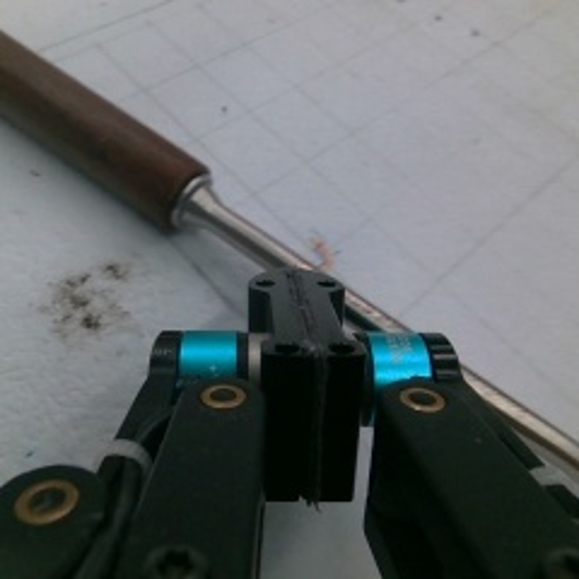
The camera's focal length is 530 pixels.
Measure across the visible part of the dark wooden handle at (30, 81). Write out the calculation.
Actual span ≈ 1.7 cm
Opposite edges: (6, 117), (44, 61)
Span in pixels = √((44 - 6)² + (117 - 61)²) = 68 px
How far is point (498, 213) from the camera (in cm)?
14.3
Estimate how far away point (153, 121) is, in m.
0.143
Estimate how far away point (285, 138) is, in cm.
14.7
